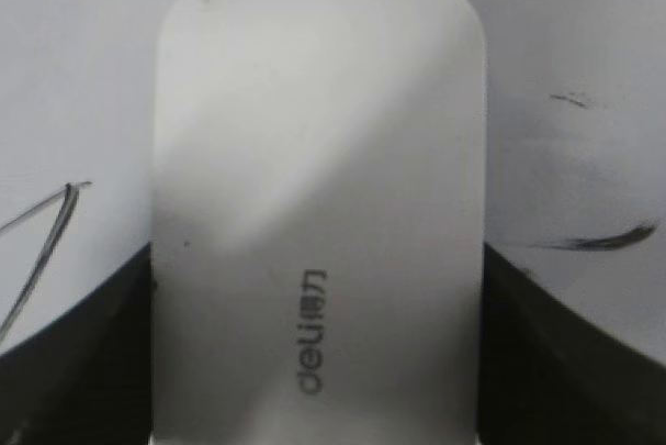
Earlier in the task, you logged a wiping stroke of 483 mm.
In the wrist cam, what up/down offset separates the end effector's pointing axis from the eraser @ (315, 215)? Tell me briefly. A correction of 24 mm up.
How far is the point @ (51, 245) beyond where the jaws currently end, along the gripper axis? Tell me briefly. Still 30 mm.
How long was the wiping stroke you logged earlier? The wiping stroke I logged was 483 mm long.
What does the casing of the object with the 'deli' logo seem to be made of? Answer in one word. Plastic
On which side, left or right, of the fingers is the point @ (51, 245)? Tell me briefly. Going by the photo, left.
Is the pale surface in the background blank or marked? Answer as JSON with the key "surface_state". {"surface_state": "marked"}
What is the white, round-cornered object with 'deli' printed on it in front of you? A board eraser
